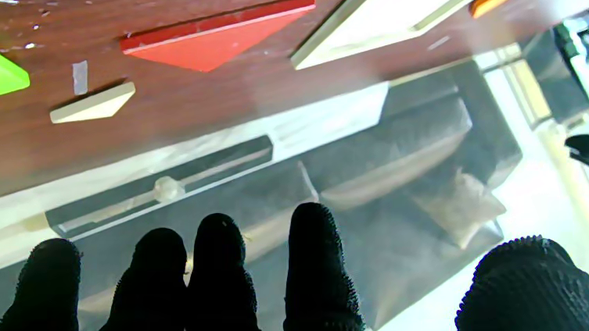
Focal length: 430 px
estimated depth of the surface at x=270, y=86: 0.518 metres
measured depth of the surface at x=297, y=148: 0.788 metres
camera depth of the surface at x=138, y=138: 0.510 metres
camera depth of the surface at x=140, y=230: 0.620 metres
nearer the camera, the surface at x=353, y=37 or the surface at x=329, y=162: the surface at x=353, y=37
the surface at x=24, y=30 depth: 0.180 metres
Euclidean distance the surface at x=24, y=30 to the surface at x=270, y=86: 0.353 metres
